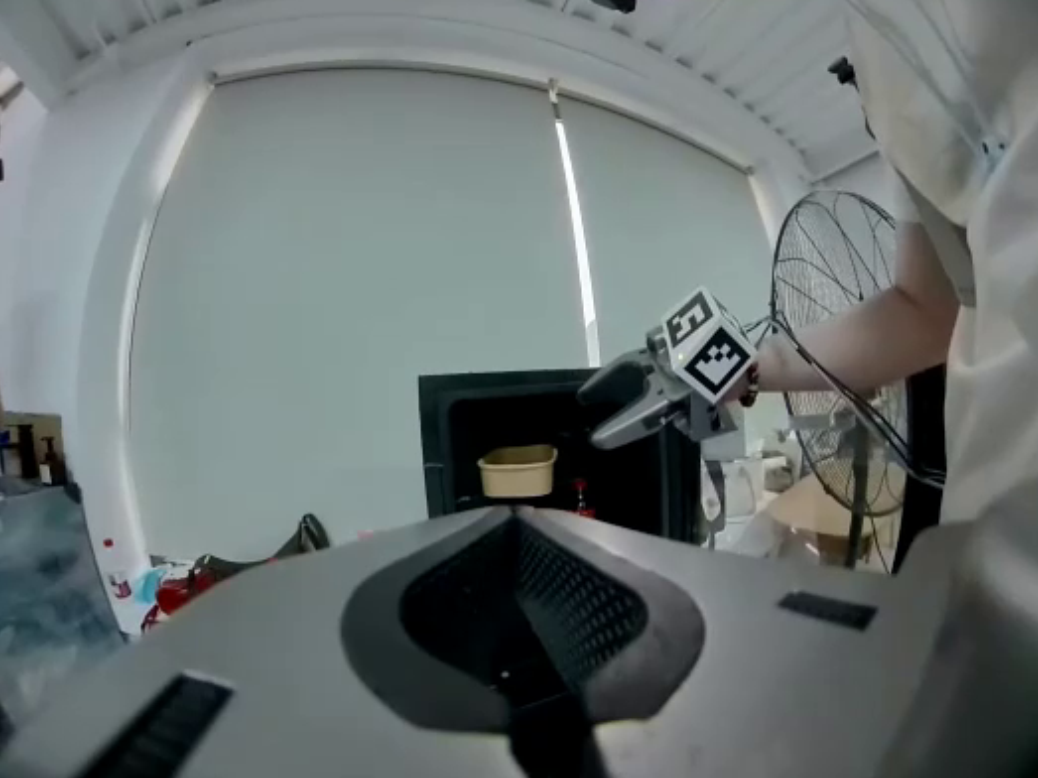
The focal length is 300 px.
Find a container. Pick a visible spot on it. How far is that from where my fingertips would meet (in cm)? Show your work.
Where the fingertips would meet: pixel (524, 501), depth ≈ 11.0 cm
Container: pixel (519, 471), depth ≈ 39.6 cm
Forward = object depth − fingertip depth = 39.6 − 11.0 = 28.6 cm
Right of the fingertips ≈ 1.3 cm
Down from the fingertips ≈ 9.5 cm
Distance = √(forward² + right² + down²) = √(28.6² + 1.3² + 9.5²) = 30.2 cm
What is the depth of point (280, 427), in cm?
78.5
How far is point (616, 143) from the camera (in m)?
1.28
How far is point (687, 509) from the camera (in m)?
0.39
